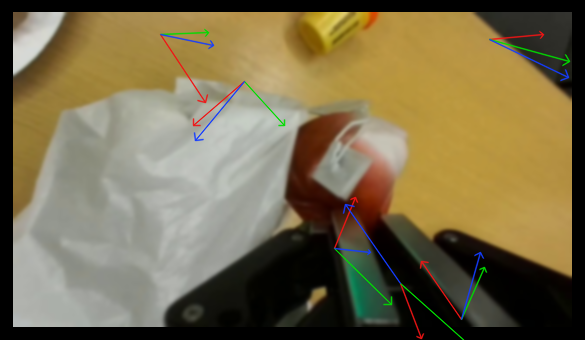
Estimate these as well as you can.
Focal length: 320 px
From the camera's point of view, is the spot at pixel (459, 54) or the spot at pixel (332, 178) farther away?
the spot at pixel (459, 54)

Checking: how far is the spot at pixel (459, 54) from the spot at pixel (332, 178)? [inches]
approx. 12.5 inches

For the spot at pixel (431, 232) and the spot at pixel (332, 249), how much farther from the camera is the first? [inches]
approx. 10.2 inches

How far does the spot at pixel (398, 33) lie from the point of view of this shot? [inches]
approx. 13.0 inches

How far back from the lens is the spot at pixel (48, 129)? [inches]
approx. 8.9 inches

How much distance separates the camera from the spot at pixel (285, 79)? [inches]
approx. 11.4 inches

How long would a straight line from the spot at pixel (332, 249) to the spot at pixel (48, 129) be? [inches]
approx. 8.9 inches

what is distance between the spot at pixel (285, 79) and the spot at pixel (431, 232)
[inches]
approx. 9.5 inches

